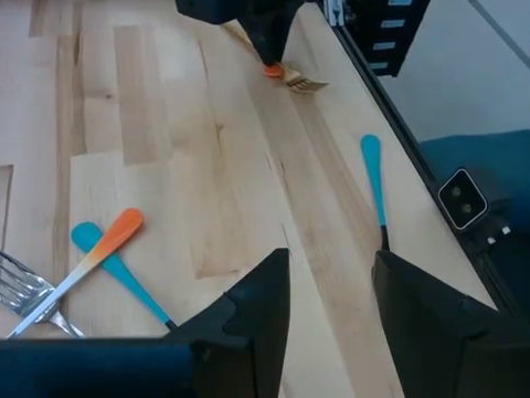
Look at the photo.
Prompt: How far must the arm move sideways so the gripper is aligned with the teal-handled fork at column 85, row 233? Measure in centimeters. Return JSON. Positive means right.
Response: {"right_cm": -18.0}

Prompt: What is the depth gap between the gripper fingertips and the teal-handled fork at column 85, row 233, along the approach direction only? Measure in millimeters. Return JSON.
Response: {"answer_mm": 157}

